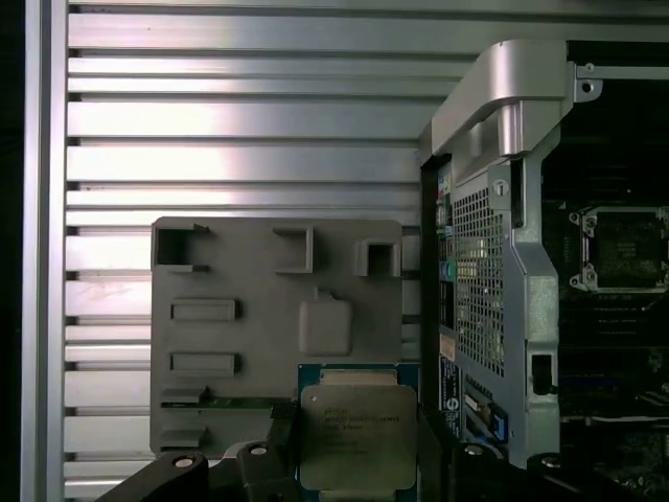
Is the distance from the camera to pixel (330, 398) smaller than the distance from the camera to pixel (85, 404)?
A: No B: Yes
B
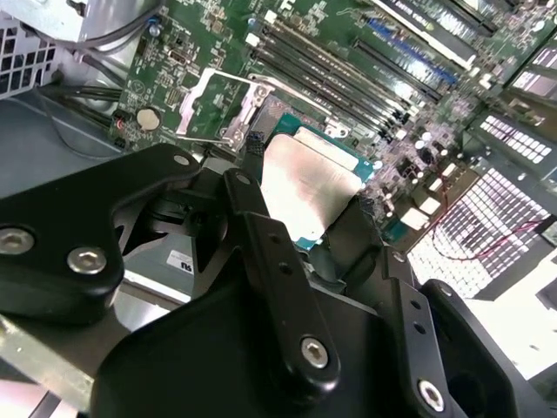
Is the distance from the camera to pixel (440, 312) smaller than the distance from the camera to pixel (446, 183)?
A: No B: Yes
B
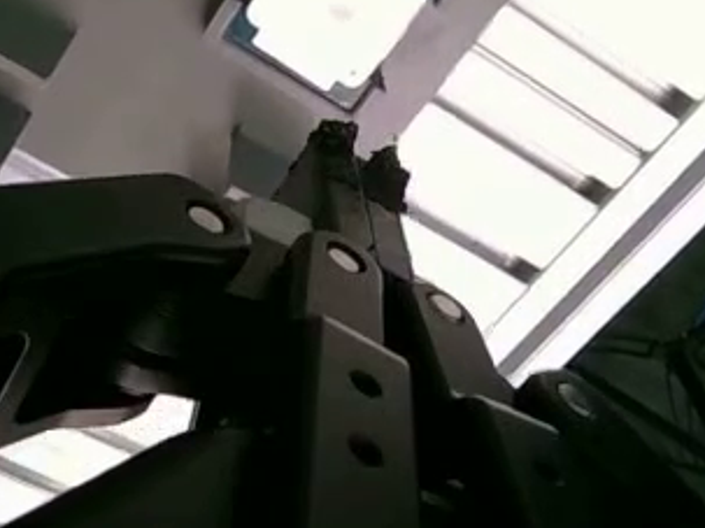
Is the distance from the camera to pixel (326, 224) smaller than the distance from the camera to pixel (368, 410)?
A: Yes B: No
B
